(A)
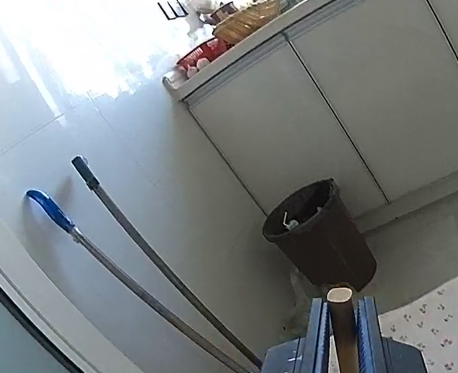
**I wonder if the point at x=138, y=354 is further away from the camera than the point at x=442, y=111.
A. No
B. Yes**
A. No

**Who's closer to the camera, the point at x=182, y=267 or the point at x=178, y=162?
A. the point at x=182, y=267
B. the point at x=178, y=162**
A. the point at x=182, y=267

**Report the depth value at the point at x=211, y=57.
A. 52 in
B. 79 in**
A. 52 in

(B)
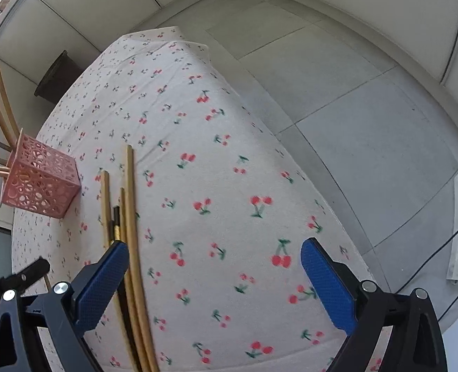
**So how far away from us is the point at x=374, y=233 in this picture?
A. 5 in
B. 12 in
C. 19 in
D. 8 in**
B. 12 in

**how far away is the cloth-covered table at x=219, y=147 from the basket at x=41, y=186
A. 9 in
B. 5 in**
A. 9 in

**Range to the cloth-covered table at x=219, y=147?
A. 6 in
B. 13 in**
A. 6 in

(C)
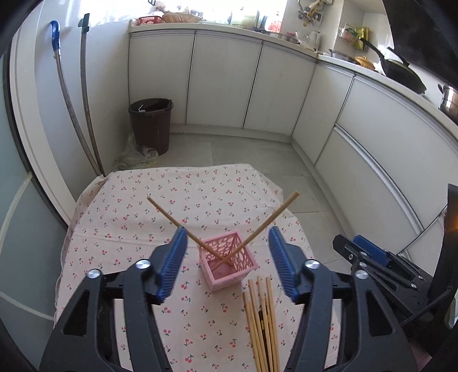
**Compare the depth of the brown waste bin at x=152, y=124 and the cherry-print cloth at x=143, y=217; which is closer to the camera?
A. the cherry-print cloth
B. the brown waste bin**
A. the cherry-print cloth

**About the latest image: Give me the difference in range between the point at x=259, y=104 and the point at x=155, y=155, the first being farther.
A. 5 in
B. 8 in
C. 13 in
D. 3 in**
B. 8 in

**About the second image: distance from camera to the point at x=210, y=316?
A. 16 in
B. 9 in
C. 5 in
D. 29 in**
C. 5 in

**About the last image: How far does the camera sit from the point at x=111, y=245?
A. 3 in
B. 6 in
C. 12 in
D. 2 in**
C. 12 in

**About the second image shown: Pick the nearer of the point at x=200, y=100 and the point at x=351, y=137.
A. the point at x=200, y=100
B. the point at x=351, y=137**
A. the point at x=200, y=100

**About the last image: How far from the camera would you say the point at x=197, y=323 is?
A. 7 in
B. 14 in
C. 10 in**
C. 10 in

